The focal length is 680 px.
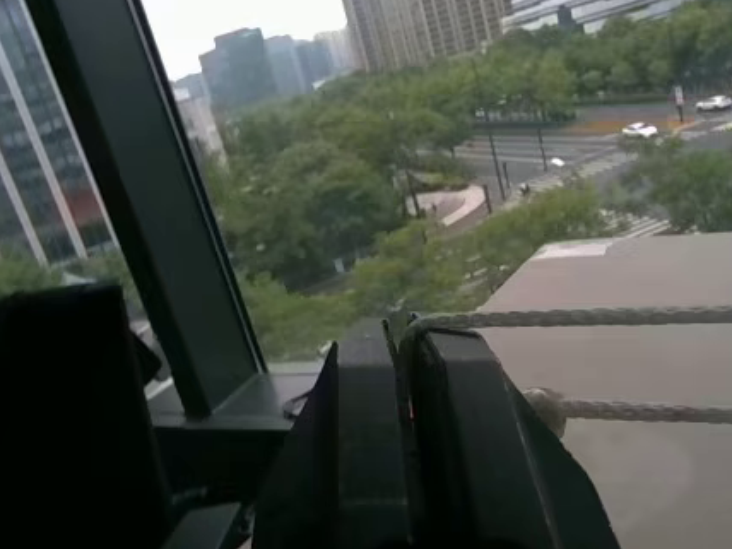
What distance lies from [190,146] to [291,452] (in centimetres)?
111.7

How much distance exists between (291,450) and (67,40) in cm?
103.0

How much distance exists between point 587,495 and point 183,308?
106.9cm

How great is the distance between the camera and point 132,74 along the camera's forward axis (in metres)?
1.019

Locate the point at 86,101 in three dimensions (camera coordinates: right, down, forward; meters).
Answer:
(-0.412, -0.255, 0.976)

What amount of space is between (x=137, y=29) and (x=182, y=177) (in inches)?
9.37

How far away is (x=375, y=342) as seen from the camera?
8.8cm

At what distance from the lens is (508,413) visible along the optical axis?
0.236 feet

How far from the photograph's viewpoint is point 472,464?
0.213ft

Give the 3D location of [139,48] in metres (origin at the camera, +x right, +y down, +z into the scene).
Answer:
(-0.354, -0.354, 1.041)

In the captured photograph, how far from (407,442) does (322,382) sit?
0.013 meters

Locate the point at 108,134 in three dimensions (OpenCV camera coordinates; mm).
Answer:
(-384, -210, 990)

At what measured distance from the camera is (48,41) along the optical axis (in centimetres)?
95.2

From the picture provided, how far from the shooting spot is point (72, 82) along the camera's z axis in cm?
97.4

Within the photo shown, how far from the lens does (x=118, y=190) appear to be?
3.329ft

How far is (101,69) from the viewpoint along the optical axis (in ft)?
3.220

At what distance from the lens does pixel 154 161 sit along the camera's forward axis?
1043 mm
